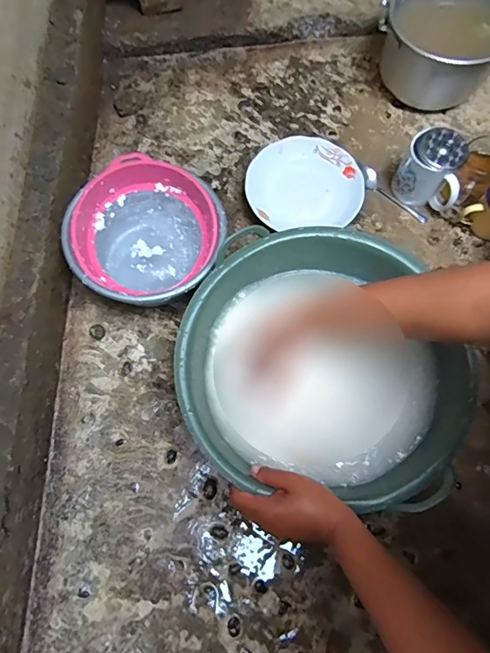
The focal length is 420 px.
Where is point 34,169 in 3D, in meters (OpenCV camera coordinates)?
(-0.320, -0.235, 0.614)

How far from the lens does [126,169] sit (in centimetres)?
63.5

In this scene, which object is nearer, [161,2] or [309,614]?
[309,614]

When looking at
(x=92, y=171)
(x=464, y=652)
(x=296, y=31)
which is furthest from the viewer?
(x=296, y=31)

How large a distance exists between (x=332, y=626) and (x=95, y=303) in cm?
57.7

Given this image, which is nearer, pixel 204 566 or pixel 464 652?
pixel 464 652

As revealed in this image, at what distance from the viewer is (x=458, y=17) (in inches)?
29.95

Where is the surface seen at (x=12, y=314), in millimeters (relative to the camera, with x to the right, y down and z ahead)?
(-310, -15, 531)

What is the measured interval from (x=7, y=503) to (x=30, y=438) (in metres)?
0.087

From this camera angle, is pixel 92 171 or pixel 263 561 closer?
pixel 263 561

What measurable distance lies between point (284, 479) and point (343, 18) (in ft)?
2.863

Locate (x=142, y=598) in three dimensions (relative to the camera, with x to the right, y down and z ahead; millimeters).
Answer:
(-139, 368, 544)

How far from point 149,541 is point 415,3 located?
974 mm

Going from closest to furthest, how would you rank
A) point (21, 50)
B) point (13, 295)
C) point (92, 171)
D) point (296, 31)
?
1. point (13, 295)
2. point (21, 50)
3. point (92, 171)
4. point (296, 31)

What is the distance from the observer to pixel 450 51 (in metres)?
0.769

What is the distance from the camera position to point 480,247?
72.9cm

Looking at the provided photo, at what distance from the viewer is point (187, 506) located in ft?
1.931

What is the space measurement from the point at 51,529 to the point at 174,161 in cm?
64.3

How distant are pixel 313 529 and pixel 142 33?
0.919 metres

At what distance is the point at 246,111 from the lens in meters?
0.816

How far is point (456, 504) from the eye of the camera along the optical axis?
2.004 feet

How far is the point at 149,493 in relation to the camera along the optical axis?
58.9 centimetres

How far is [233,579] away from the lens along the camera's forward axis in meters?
0.562
